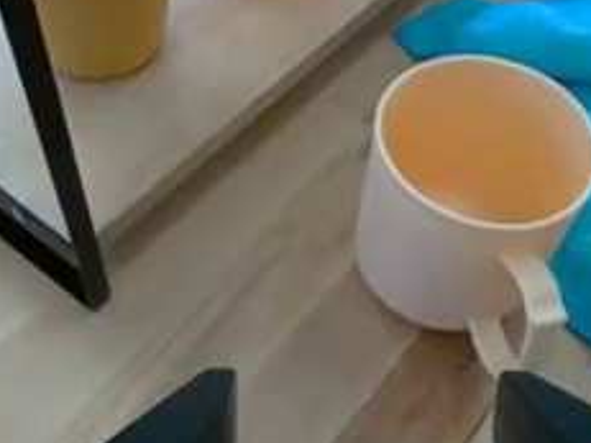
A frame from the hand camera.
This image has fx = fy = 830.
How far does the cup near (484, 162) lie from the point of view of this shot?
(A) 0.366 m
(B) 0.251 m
A
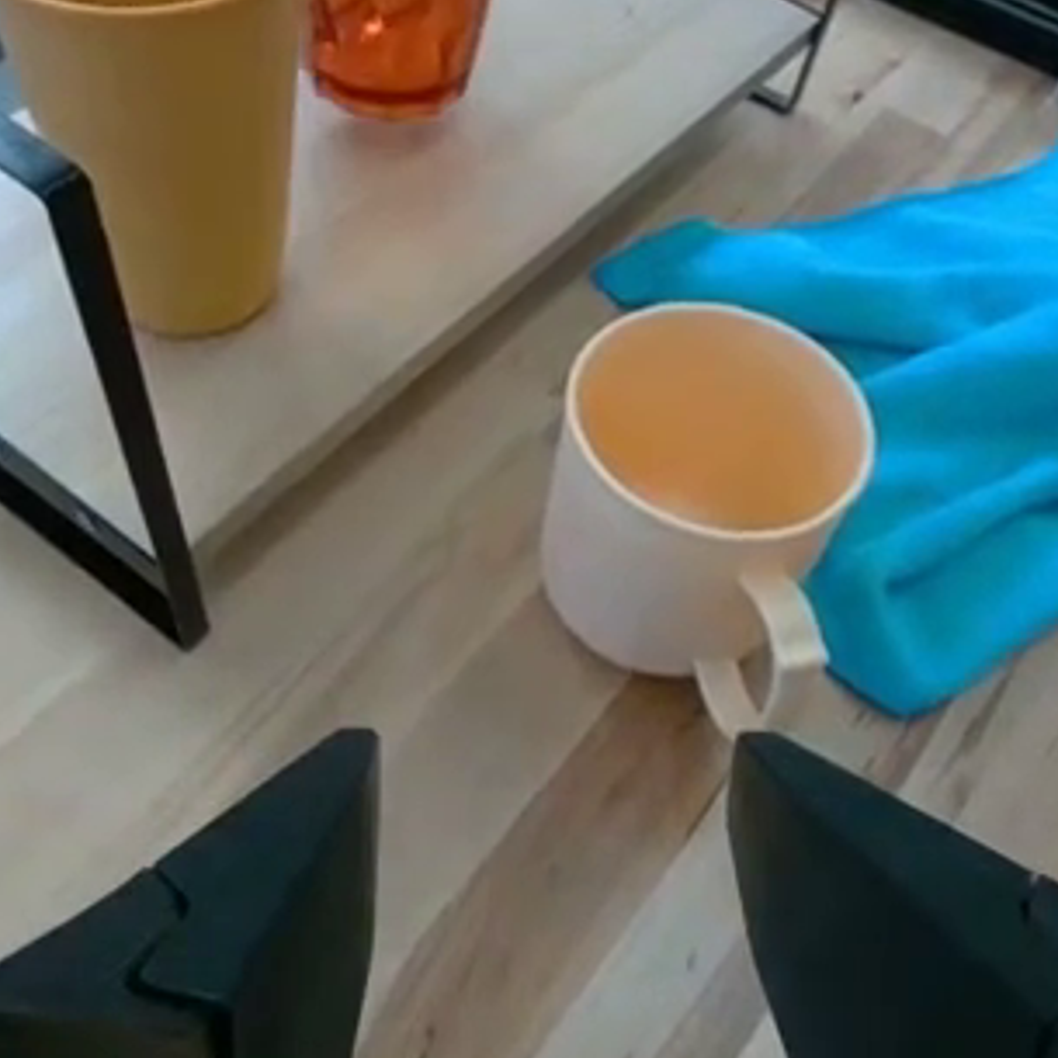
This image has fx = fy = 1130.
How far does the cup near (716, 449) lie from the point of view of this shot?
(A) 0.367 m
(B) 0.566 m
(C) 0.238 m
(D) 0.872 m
A
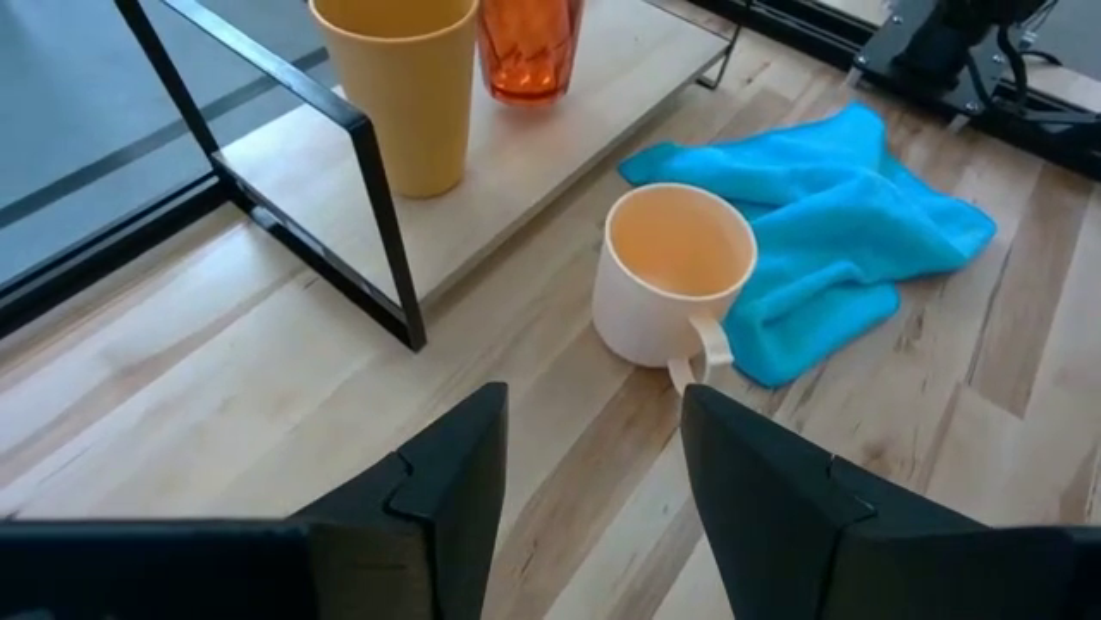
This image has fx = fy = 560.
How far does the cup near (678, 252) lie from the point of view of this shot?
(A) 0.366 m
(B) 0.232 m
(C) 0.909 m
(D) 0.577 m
A
